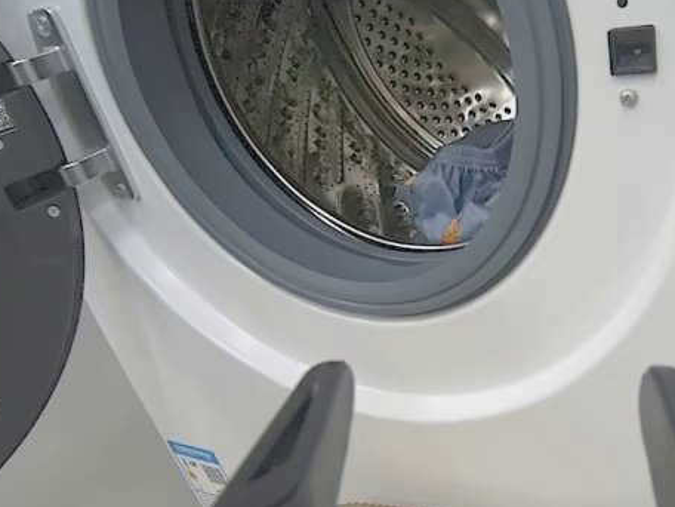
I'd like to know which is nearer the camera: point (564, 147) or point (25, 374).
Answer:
point (564, 147)
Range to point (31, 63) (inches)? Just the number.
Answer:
19.9
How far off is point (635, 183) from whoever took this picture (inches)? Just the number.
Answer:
13.3
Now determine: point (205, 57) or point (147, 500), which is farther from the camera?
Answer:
point (147, 500)
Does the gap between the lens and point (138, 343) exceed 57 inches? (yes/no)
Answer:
No
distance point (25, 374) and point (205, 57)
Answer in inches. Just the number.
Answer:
10.0
